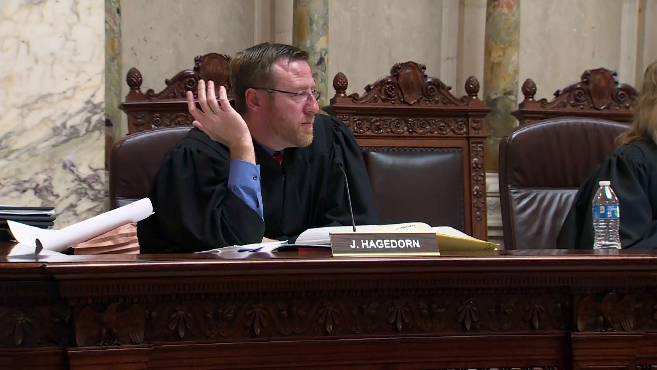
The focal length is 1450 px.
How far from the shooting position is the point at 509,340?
9.29 feet

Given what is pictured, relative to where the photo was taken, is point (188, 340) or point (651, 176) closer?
point (188, 340)

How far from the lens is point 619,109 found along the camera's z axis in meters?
7.81

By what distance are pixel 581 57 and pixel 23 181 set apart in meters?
7.83

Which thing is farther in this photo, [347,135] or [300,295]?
[347,135]

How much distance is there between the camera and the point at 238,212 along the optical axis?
4355mm

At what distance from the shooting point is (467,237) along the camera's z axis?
310cm

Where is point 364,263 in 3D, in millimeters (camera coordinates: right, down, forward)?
(66, 142, 2621)

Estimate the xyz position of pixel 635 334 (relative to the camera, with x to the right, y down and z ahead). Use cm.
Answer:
(61, 30, 288)

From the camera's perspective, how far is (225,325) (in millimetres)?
2607

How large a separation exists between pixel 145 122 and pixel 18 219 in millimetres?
2947

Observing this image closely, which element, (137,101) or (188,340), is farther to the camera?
(137,101)

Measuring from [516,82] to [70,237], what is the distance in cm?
803

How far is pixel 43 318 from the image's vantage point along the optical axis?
2.46m

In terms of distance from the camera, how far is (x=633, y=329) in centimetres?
292

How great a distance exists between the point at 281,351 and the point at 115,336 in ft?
1.08

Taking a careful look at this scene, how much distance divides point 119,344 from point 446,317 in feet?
2.23

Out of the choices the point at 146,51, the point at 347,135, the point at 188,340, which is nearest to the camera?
the point at 188,340

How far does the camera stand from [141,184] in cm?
519

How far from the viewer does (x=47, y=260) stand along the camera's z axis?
248cm

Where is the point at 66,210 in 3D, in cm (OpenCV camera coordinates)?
(-108, 10, 596)

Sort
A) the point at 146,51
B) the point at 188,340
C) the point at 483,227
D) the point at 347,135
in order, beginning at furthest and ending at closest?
the point at 146,51
the point at 483,227
the point at 347,135
the point at 188,340

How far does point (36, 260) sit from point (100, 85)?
3661 mm
